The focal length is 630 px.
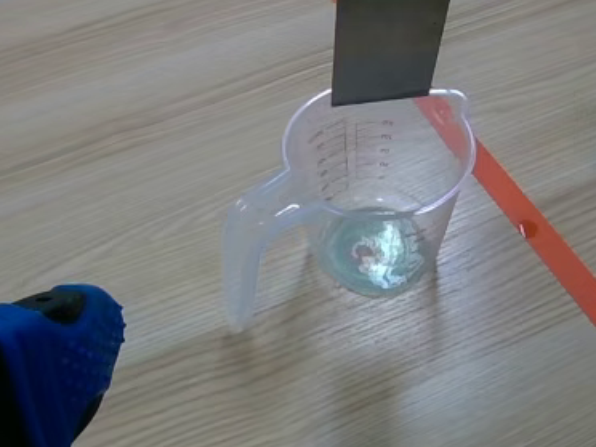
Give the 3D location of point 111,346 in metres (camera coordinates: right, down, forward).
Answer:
(-0.032, 0.021, 0.108)

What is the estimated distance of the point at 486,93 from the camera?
0.454 m

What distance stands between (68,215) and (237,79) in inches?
6.38

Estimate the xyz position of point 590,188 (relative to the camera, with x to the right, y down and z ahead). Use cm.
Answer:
(18.5, -2.2, 39.4)

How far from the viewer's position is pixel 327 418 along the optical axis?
12.37 inches

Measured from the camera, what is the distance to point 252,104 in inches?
18.36

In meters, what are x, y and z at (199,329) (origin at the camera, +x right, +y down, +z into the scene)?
(-0.055, 0.060, 0.354)

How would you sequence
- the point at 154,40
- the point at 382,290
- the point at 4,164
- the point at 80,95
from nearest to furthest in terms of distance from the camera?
the point at 382,290 → the point at 4,164 → the point at 80,95 → the point at 154,40

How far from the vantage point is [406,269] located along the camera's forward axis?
13.26 inches

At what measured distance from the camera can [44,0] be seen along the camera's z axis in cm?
57.1

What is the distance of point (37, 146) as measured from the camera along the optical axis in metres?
0.457

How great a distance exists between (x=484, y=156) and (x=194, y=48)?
0.797 ft

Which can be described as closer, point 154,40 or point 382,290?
point 382,290

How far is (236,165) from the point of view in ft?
1.410

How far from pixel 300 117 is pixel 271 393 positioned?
144mm

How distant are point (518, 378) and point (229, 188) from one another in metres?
0.214

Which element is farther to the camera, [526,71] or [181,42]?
[181,42]

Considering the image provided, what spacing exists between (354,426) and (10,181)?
289mm

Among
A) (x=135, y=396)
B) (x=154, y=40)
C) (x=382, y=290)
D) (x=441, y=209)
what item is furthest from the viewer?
(x=154, y=40)

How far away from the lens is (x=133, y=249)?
393 mm

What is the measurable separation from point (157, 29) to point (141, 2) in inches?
1.74

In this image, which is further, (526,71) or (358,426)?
(526,71)

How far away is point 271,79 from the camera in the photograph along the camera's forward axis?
482 millimetres
